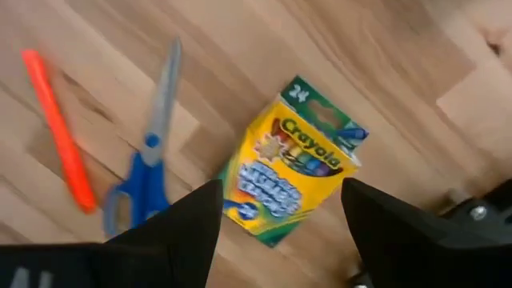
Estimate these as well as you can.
Say whether the orange-pink marker at [55, 127] is less than 29 cm from the pincer tips.
yes

Advance the TCP 7 cm along its approach direction: would it remain short of the blue-handled scissors at [147, 163]?
yes

I need to line up with the blue-handled scissors at [147, 163]. How far sideways?
10.6 cm to the left

